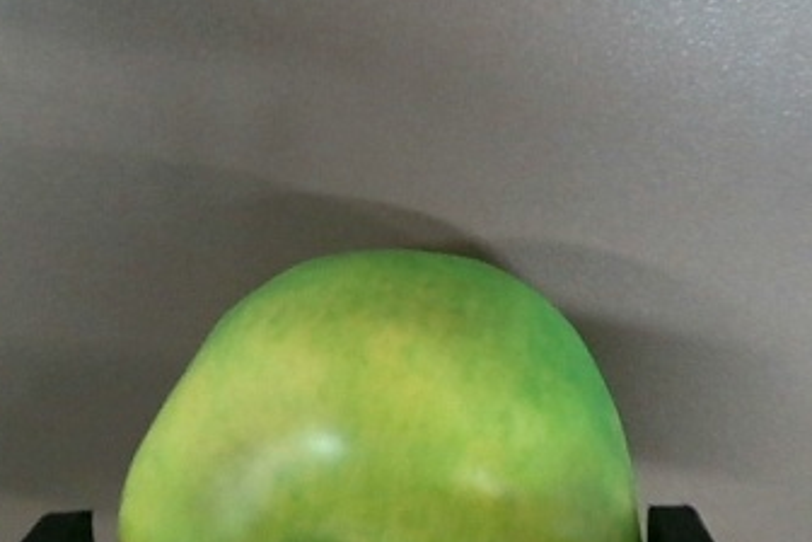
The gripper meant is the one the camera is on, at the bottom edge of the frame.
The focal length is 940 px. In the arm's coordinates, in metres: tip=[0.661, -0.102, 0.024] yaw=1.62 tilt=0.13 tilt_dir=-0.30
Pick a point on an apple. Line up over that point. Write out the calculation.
Apple: at (383, 538)
Spot straight below the gripper: (371, 526)
Gap right in the image ~ 0.006 m
Gap up in the image ~ 0.025 m
Image right, in the arm's axes = (cos(yaw), sin(yaw)) = (cos(1.62), sin(1.62)) = (-0.049, 0.999)
Image up, in the arm's axes = (-sin(yaw), cos(yaw)) = (-0.999, -0.049)
Move = gap right * image right + gap up * image up = 0.006 * (-0.049, 0.999) + 0.025 * (-0.999, -0.049) = (-0.025, 0.005) m
Goal = tip + move = (0.661, -0.102) + (-0.025, 0.005) = (0.636, -0.097) m
Length of the move = sqrt((-0.025)**2 + 0.005**2) = 0.025 m
Lined up to begin with (within 0.02 m)? 0.025 >= 0.02, so no
